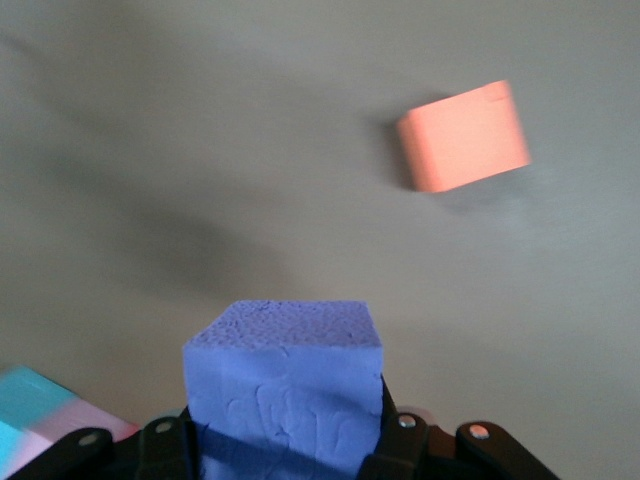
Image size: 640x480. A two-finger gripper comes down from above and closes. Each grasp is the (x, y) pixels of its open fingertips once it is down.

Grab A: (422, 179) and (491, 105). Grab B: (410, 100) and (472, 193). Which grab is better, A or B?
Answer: B

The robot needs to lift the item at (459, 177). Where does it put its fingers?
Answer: [[436, 97], [475, 187]]

